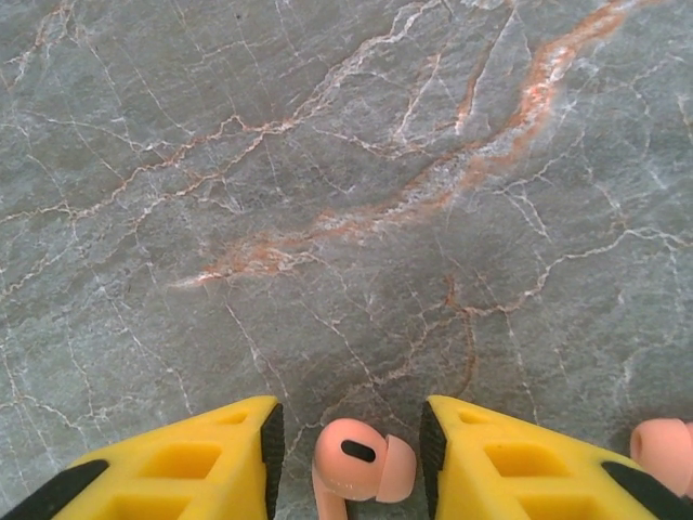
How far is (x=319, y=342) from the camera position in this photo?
0.330ft

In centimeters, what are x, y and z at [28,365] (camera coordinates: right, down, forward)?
(-9.0, 3.0, 11.7)

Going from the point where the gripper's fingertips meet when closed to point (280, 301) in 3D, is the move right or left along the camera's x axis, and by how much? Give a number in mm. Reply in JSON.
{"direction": "left", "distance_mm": 17}

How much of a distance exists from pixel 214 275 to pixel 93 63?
0.072 meters

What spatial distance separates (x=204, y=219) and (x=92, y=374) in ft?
0.171

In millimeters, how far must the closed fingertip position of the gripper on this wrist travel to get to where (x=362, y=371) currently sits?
10

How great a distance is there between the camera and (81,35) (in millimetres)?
120

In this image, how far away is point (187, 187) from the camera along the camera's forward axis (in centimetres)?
11.0

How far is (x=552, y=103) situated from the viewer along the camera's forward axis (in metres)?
0.093

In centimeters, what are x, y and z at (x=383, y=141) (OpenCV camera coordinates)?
(0.8, -2.7, 10.0)

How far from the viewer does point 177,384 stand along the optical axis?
10.7cm

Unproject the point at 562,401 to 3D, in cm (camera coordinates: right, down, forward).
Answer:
(4.5, 3.1, 8.9)

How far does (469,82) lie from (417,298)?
0.051 metres

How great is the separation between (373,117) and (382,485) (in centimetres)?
8.1

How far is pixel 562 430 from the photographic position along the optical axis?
89mm

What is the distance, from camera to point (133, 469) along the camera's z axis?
63 mm

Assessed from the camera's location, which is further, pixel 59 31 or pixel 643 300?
pixel 59 31

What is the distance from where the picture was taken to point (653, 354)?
3.40 inches

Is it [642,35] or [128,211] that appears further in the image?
[128,211]

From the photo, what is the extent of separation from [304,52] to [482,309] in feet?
0.249

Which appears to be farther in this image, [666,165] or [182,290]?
[182,290]

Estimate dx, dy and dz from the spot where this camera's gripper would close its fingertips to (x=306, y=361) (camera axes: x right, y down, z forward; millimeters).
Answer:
(-11, -10, 8)

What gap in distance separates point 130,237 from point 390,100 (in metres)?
0.077

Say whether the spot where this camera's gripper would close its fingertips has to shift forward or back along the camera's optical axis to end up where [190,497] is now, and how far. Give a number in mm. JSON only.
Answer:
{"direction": "back", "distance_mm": 37}

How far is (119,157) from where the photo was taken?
0.377 feet
